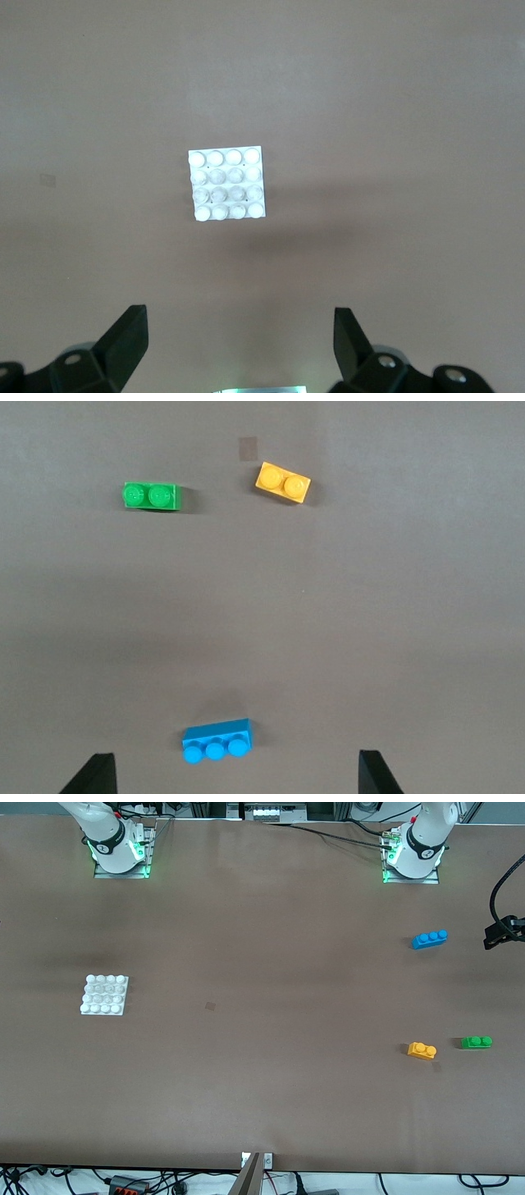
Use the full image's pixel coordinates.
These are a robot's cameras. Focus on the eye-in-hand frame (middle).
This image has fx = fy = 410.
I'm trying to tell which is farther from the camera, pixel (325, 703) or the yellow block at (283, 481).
pixel (325, 703)
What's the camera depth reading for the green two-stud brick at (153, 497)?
49.2 cm
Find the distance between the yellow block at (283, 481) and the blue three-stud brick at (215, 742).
35.9 cm
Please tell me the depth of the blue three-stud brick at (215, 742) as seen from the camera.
56.1 cm
